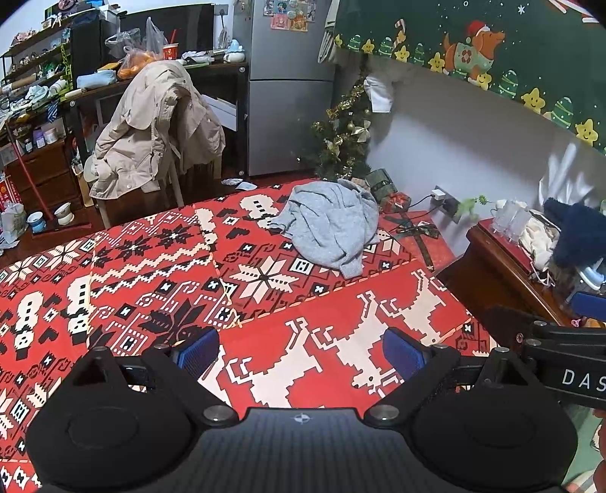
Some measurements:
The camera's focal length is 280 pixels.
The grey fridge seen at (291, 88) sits 134.8 cm from the camera.
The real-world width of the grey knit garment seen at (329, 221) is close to 17.7 cm.
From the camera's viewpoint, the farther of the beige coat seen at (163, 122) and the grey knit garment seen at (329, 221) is the beige coat.
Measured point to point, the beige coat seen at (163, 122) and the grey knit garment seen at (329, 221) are 70.5 cm apart.
